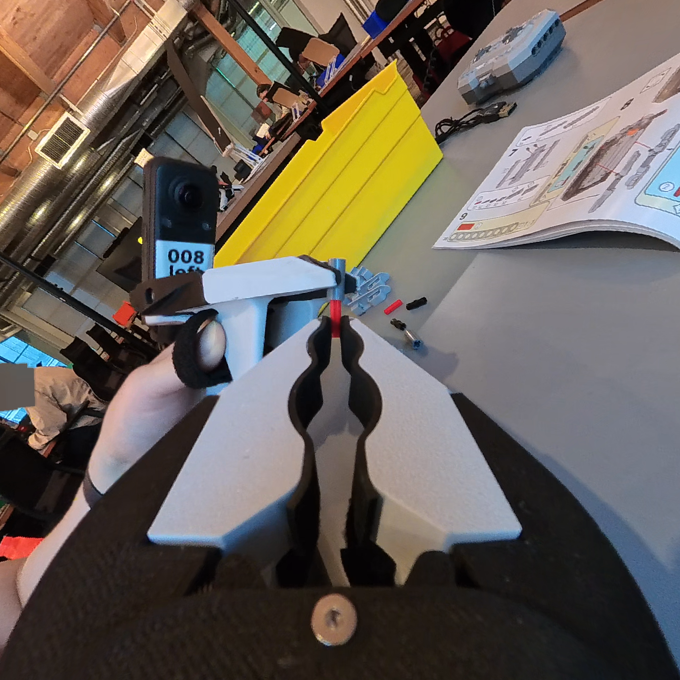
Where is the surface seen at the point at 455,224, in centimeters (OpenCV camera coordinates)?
(9.2, -9.2, 31.1)

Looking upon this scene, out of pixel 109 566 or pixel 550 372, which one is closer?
pixel 109 566

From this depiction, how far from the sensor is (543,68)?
14.55 inches

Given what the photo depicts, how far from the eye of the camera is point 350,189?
0.385 meters

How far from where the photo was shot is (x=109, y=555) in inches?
2.37

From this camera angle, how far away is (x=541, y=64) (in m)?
0.361

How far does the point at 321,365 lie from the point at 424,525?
6.7 centimetres

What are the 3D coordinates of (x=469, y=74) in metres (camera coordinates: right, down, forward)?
(0.136, -0.278, 0.413)

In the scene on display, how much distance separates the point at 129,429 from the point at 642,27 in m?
0.438

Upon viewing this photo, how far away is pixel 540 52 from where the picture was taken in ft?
1.167

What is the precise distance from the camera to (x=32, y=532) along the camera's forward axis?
2080mm

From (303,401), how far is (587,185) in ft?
0.629

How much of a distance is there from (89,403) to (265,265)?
3.480 m

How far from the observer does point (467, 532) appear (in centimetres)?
6.3

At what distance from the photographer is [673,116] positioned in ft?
0.594

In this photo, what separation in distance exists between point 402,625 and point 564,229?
20.2 centimetres

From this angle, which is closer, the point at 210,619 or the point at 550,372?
the point at 210,619

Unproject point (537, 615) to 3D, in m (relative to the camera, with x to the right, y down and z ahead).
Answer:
(0.026, 0.036, 0.049)

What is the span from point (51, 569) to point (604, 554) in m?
0.087

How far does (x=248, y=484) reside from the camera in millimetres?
72
